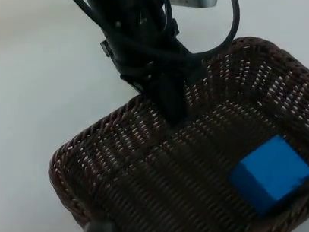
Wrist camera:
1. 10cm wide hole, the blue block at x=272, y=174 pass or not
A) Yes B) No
A
